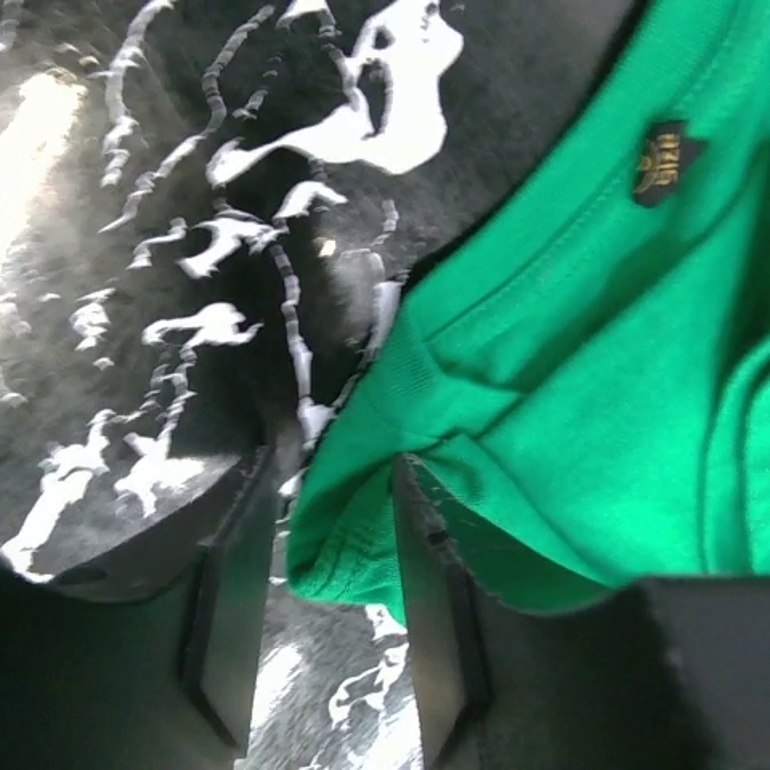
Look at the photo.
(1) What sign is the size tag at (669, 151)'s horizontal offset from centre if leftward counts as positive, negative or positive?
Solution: negative
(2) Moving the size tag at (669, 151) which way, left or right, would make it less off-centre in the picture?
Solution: left
